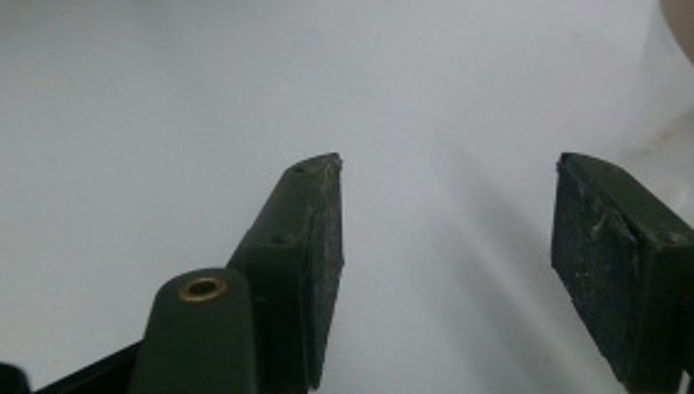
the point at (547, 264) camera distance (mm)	145
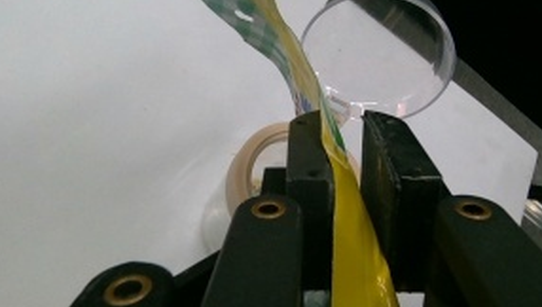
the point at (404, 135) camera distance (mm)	95
